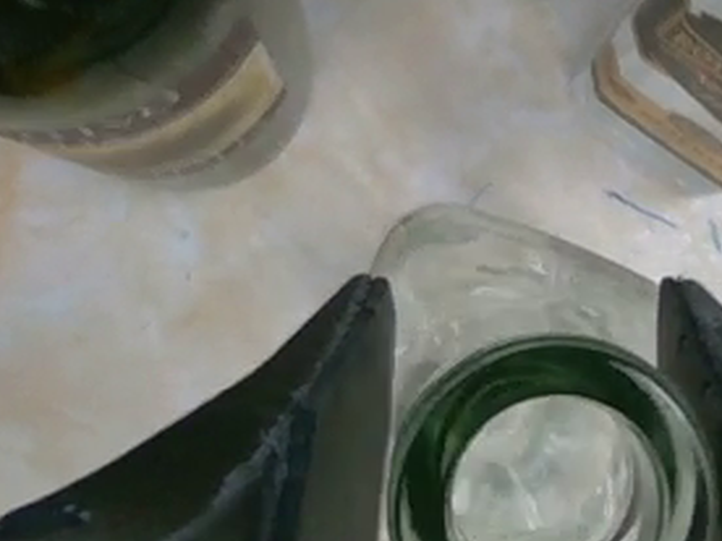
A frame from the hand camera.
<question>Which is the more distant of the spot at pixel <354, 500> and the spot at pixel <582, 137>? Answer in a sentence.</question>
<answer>Of the spot at pixel <354, 500> and the spot at pixel <582, 137>, the camera is farther from the spot at pixel <582, 137>.</answer>
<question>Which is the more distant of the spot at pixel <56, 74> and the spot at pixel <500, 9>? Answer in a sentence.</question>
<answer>Of the spot at pixel <56, 74> and the spot at pixel <500, 9>, the camera is farther from the spot at pixel <500, 9>.</answer>
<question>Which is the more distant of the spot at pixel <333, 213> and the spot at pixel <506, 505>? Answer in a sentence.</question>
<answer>Of the spot at pixel <333, 213> and the spot at pixel <506, 505>, the camera is farther from the spot at pixel <333, 213>.</answer>
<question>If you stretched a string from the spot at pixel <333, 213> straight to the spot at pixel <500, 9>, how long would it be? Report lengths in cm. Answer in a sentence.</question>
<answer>Taking depth into account, the spot at pixel <333, 213> and the spot at pixel <500, 9> are 8.5 cm apart.</answer>
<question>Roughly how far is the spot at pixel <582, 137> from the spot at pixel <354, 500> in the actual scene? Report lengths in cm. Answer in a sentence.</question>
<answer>distance from the spot at pixel <582, 137> to the spot at pixel <354, 500> is roughly 27.0 cm</answer>
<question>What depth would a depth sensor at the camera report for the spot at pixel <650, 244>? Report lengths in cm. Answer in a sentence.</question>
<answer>From the lens, the spot at pixel <650, 244> is about 35.9 cm away.</answer>
